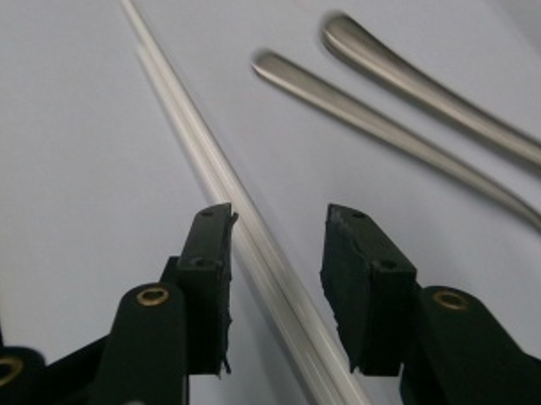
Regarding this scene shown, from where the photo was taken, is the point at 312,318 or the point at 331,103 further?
the point at 331,103

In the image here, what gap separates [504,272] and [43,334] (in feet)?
0.496

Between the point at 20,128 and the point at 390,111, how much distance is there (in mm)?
148

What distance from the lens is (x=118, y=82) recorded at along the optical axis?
157mm

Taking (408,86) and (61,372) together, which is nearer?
(61,372)

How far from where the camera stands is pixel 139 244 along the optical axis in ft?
0.436

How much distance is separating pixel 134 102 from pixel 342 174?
0.289 feet

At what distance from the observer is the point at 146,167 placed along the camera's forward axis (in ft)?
0.472

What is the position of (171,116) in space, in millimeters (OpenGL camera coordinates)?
(-40, 35, -153)

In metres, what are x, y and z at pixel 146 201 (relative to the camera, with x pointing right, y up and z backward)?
(-0.045, 0.000, -0.139)

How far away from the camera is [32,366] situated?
0.051 m

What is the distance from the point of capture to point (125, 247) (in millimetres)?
132

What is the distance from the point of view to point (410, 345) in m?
0.069

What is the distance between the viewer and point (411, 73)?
0.162m

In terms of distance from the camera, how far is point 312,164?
0.485 ft

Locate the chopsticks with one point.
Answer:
(237, 224)

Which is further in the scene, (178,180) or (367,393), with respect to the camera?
(178,180)

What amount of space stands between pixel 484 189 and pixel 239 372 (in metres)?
0.108
